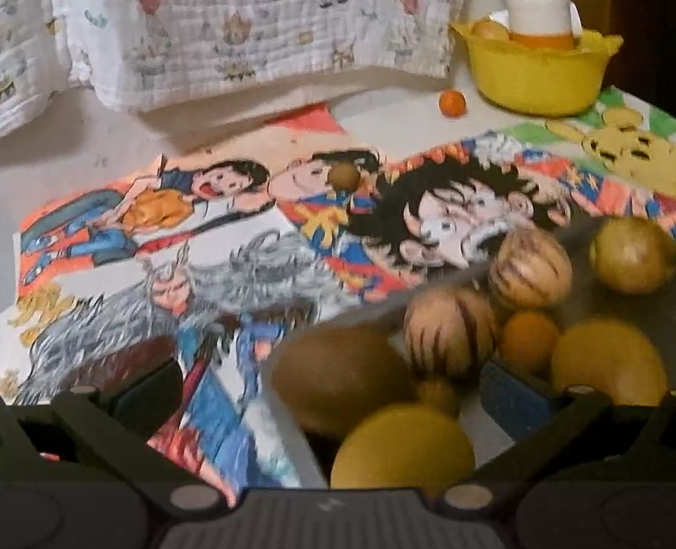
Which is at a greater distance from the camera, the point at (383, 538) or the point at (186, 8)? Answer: The point at (186, 8).
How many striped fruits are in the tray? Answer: Two striped fruits.
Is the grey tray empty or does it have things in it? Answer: The grey tray has several fruits in it.
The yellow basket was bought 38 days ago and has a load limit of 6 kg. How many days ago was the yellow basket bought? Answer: The yellow basket was bought 38 days ago.
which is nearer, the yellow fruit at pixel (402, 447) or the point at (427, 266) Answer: The yellow fruit at pixel (402, 447).
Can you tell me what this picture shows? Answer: A gripper is over a table covered with colorful cartoon drawings, with a grey tray of assorted fruits, a yellow basket and a white quilted cloth with small prints nearby.
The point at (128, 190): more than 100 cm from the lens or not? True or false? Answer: False.
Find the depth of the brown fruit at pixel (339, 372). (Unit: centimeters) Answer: ~21 cm.
